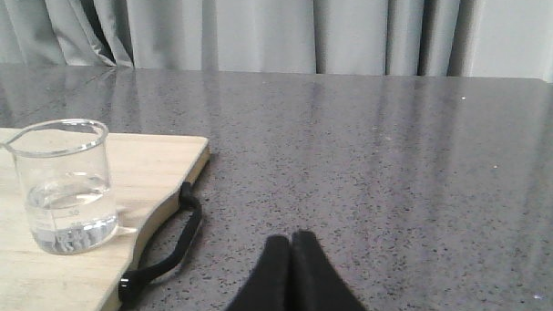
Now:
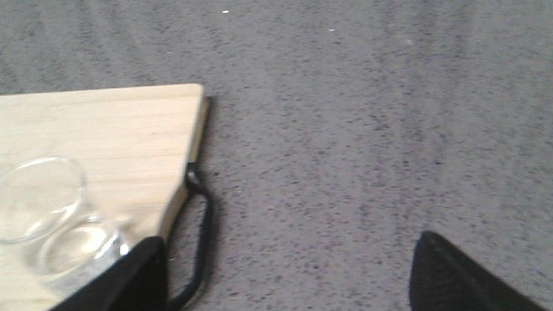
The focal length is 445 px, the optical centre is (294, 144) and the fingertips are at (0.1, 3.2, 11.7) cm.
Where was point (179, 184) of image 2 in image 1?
[174, 192]
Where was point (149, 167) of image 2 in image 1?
[151, 179]
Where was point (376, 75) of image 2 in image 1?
[359, 154]
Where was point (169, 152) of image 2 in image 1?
[170, 172]
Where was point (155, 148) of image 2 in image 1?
[158, 169]
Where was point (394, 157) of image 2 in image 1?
[369, 202]
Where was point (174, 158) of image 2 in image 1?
[173, 176]
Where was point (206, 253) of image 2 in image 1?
[187, 247]
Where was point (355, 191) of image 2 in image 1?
[332, 220]
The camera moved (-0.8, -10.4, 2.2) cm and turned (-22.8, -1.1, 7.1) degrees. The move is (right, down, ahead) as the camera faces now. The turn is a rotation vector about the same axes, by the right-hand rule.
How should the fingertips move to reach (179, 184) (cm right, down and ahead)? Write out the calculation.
Match in image 1: (174, 192)
Lens distortion: small
Corrected for the turn = (174, 192) rotated by (22.8, 1.1, -7.1) degrees = (175, 26)
Shift in y = 26 − 184 = -158 px
Pixels from centre = 26 − 144 = -118 px
Depth = (focal length × move down − pixels from centre × move ahead) ÷ shift = (445 × (-10.4) − (-118) × 2.2) ÷ (-158) = (-4628 − (-259.6)) ÷ (-158) = -4368.4 ÷ (-158) = 27.6 cm
Right of the camera = (x − centre x) × depth ÷ focal length = (179 − 294) × 27.6 ÷ 445 = -7.1 cm
Down from the camera = (y − centre y) × depth ÷ focal length = (184 − 144) × 27.6 ÷ 445 = 2.5 cm
From the fingertips = (right, down, depth) − fingertips = (-7.1, 2.5, 27.6) − (0.1, 3.2, 11.7) = (-7.2, -0.7, 15.9) cm
Between the fingers? no
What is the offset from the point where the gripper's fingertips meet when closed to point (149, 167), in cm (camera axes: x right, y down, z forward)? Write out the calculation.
Match in image 1: (151, 179)
Lens distortion: small
Corrected for the turn = (151, 179) rotated by (22.8, 1.1, -7.1) degrees = (149, 16)
Shift in y = 16 − 167 = -151 px
Pixels from centre = 16 − 144 = -128 px
Depth = (focal length × move down − pixels from centre × move ahead) ÷ shift = (445 × (-10.4) − (-128) × 2.2) ÷ (-151) = (-4628 − (-281.6)) ÷ (-151) = -4346.4 ÷ (-151) = 28.8 cm
Right of the camera = (x − centre x) × depth ÷ focal length = (149 − 294) × 28.8 ÷ 445 = -9.4 cm
Down from the camera = (y − centre y) × depth ÷ focal length = (167 − 144) × 28.8 ÷ 445 = 1.5 cm
From the fingertips = (right, down, depth) − fingertips = (-9.4, 1.5, 28.8) − (0.1, 3.2, 11.7) = (-9.5, -1.7, 17.1) cm
Between the fingers? no
